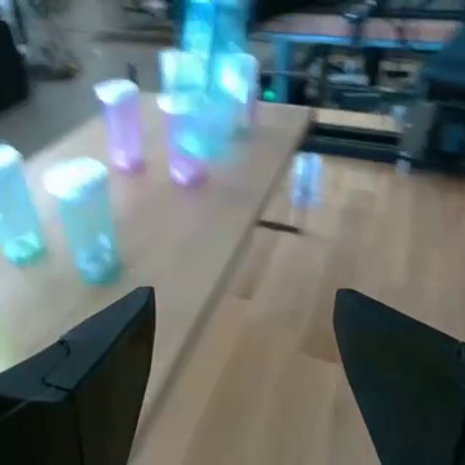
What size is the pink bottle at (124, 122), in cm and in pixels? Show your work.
Physical span ≈ 6.6 cm
Endpoints: (114, 80), (136, 170)
Span in the image = √((136 − 114)² + (170 − 80)²) = 93 px
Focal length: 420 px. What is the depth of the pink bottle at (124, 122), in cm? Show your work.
Distance = focal length × physical span / span in the image = 420 × 6.6 / 93 = 29.8 cm
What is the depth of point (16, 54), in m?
3.050
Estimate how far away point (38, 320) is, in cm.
20.4
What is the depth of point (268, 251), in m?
0.461
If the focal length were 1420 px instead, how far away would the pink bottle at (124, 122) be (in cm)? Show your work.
Distance = focal length × physical span / span in the image = 1420 × 6.6 / 93 = 100.8 cm
